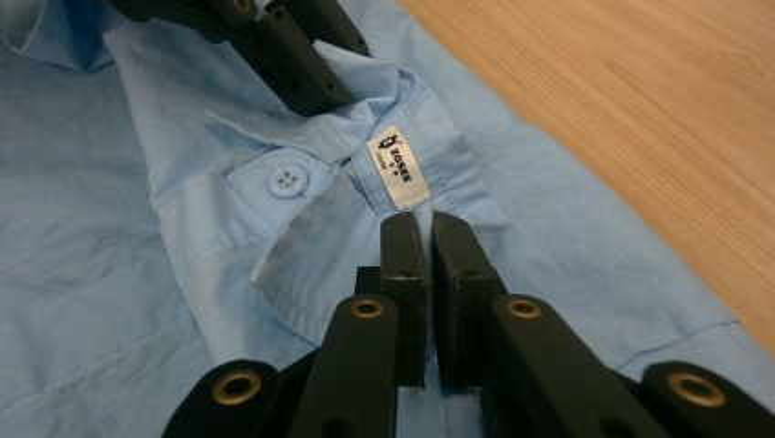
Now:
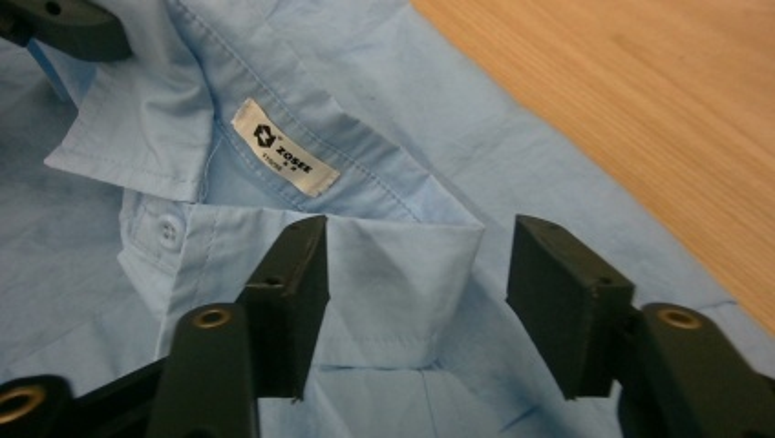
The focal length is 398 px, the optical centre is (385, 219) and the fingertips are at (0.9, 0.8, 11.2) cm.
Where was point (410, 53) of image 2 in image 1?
[412, 64]
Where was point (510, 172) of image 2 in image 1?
[515, 183]
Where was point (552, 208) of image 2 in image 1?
[557, 221]
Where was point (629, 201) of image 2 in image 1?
[634, 217]
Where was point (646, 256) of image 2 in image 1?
[653, 272]
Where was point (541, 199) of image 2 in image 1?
[546, 211]
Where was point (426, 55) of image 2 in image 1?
[428, 62]
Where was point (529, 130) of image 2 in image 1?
[533, 142]
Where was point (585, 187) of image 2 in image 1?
[590, 201]
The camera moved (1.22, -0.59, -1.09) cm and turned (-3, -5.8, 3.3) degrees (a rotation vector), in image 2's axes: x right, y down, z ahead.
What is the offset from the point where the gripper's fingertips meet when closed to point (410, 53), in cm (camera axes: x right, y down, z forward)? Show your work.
Same point in image 1: (412, 64)
Lens distortion: small
Corrected for the turn = (412, 64) rotated by (3, 5.8, -3.3) degrees = (444, 35)
Disparity in x = 444 - 410 = 34 px
Pixels from centre = 444 - 385 = 59 px
Depth = (focal length × move right - pixels from centre × move ahead) / disparity = (398 × 1.22 - 59 × (-1.09)) / 34 = (485.56 - (-64.31)) / 34 = 549.87 / 34 = 16.2 cm
Right of the camera = (x - centre x) × depth / focal length = (410 - 385) × 16.2 / 398 = 1.0 cm
Down from the camera = (y - centre y) × depth / focal length = (53 - 219) × 16.2 / 398 = -6.8 cm
Offset = (right, down, depth) - fingertips = (1.0, -6.8, 16.2) - (0.9, 0.8, 11.2) = (0.1, -7.6, 5.0) cm
Is that point where the fingertips would close? no
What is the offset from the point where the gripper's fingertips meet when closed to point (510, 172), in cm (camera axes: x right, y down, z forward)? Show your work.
Same point in image 1: (515, 183)
Lens distortion: small
Corrected for the turn = (515, 183) rotated by (3, 5.8, -3.3) degrees = (559, 151)
Disparity in x = 559 - 510 = 49 px
Pixels from centre = 559 - 385 = 174 px
Depth = (focal length × move right - pixels from centre × move ahead) / disparity = (398 × 1.22 - 174 × (-1.09)) / 49 = (485.56 - (-189.66)) / 49 = 675.22 / 49 = 13.8 cm
Right of the camera = (x - centre x) × depth / focal length = (510 - 385) × 13.8 / 398 = 4.3 cm
Down from the camera = (y - centre y) × depth / focal length = (172 - 219) × 13.8 / 398 = -1.6 cm
Offset = (right, down, depth) - fingertips = (4.3, -1.6, 13.8) - (0.9, 0.8, 11.2) = (3.4, -2.4, 2.6) cm
Is that point where the fingertips would close? no
